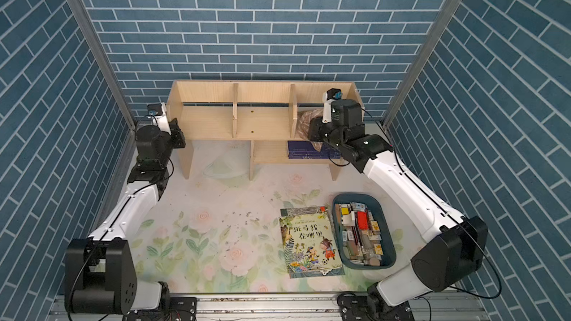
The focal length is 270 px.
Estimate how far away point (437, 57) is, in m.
0.941
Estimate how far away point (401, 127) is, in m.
1.168
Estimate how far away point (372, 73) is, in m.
1.068
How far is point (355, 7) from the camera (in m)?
0.875
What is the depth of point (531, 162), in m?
0.627
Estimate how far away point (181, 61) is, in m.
1.027
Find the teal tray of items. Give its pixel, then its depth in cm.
(365, 239), 86.1 cm
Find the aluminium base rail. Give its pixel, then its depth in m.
(466, 307), 0.774 m
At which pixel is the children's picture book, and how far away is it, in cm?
(311, 247), 86.0 cm
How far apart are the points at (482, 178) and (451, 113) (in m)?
0.229
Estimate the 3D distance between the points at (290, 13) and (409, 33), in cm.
44.0
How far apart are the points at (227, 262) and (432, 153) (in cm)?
82.0
